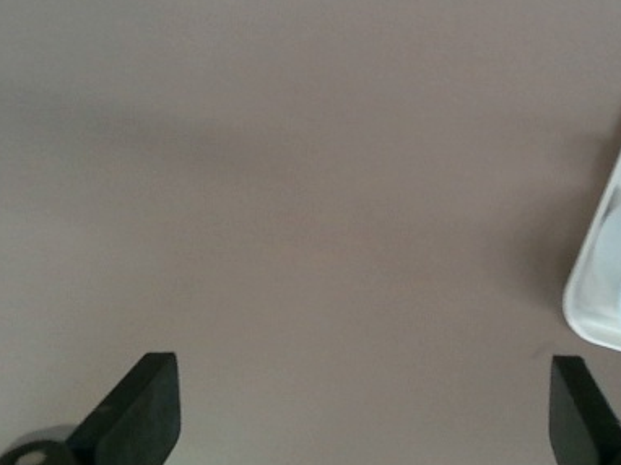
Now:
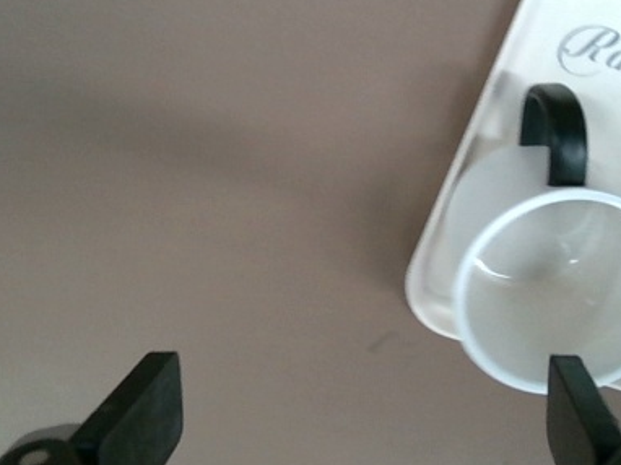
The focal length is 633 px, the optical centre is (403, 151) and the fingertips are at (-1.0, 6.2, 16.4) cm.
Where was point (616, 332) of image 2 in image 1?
out of view
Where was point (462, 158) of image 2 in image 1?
[605, 205]
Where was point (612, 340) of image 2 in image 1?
out of view
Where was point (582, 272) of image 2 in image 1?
out of view
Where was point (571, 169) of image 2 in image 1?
out of view
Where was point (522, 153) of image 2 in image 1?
out of view
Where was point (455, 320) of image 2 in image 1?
[615, 330]
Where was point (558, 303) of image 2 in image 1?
out of view
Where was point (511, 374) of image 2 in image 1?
out of view
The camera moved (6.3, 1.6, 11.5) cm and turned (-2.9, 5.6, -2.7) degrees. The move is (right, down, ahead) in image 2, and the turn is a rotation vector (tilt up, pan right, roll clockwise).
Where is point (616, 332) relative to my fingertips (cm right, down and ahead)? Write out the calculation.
Same point in image 1: out of view, so can't triangulate
Depth ≈ 29.1 cm
Right of the camera = (x − centre x) × depth ÷ focal length = (616 − 403) × 29.1 ÷ 633 = 9.8 cm
Down from the camera = (y − centre y) × depth ÷ focal length = (332 − 151) × 29.1 ÷ 633 = 8.3 cm
From the fingertips = (right, down, depth) − fingertips = (9.8, 8.3, 29.1) − (-1.0, 6.2, 16.4) = (10.8, 2.1, 12.7) cm
Between the fingers? no
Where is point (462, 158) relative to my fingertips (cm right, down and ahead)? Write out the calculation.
Same point in image 1: (605, 205)
Lens distortion: small
With the camera's turn undone = (605, 205) rotated by (2.9, -5.6, 2.7) degrees = (536, 180)
Parallax in x = 536 − 462 = 74 px
Pixels from centre = 536 − 403 = 133 px
Depth = (focal length × move right − pixels from centre × move ahead) ÷ parallax = (633 × 6.3 − 133 × 11.5) ÷ 74 = (3987.9 − 1529.5) ÷ 74 = 2458.4 ÷ 74 = 33.2 cm
Right of the camera = (x − centre x) × depth ÷ focal length = (462 − 403) × 33.2 ÷ 633 = 3.1 cm
Down from the camera = (y − centre y) × depth ÷ focal length = (158 − 151) × 33.2 ÷ 633 = 0.4 cm
From the fingertips = (right, down, depth) − fingertips = (3.1, 0.4, 33.2) − (-1.0, 6.2, 16.4) = (4.1, -5.8, 16.8) cm
Between the fingers? no
